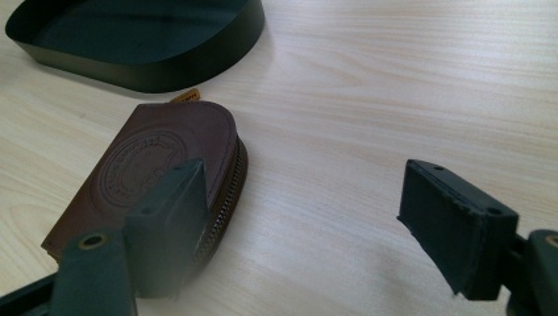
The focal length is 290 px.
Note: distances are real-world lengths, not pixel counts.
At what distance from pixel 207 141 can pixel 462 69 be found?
0.542ft

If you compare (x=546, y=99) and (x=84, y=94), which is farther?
(x=84, y=94)

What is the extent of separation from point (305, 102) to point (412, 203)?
117 mm

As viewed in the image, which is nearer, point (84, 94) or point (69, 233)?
point (69, 233)

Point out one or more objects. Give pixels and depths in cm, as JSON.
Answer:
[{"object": "pouch", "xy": [155, 169], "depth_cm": 15.1}]

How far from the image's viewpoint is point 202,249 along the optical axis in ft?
0.45

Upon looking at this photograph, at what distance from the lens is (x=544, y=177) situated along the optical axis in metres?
0.14

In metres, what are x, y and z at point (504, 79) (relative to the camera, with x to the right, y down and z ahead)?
(0.136, -0.048, 0.170)

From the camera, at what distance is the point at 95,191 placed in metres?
0.15

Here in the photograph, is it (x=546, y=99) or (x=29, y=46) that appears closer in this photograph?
(x=546, y=99)

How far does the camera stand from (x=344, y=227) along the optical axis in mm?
142

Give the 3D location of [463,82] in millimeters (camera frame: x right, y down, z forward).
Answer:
(115, -47, 175)

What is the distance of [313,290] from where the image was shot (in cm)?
12.9

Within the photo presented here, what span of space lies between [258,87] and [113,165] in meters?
0.11

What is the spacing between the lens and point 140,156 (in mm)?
158

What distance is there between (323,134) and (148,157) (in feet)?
0.33

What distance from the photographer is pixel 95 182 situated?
0.15 m

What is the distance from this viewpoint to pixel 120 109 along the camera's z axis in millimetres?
227
